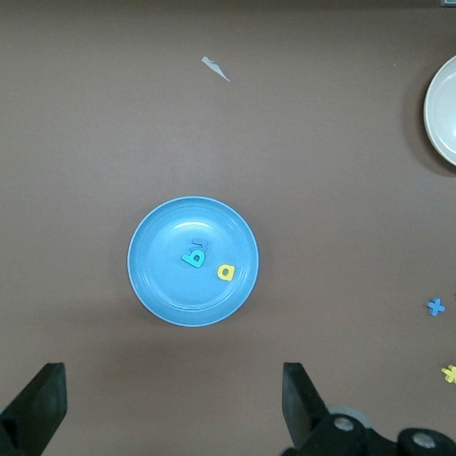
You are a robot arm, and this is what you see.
**Question:** Tool tip moves 10 inches along its heading. Still short of the blue plate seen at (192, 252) afterwards? True or false?
**Answer:** True.

